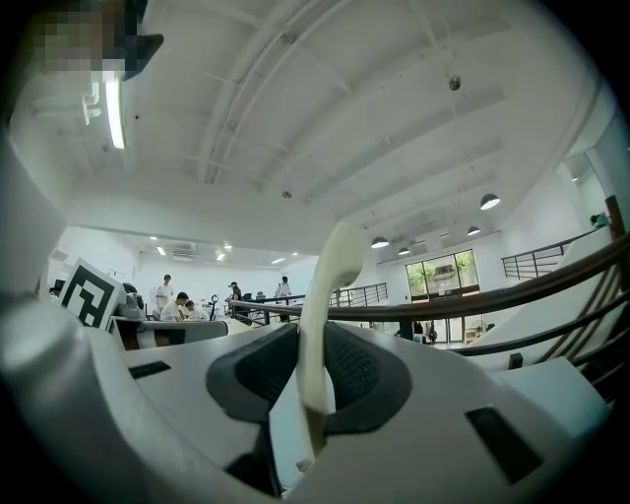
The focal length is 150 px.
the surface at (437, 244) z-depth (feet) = 17.3
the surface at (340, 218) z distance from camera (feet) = 17.0
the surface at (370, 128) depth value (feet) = 7.4
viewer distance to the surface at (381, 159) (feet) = 9.8
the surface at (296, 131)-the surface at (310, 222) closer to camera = surface at (296, 131)
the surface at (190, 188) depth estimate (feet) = 8.2
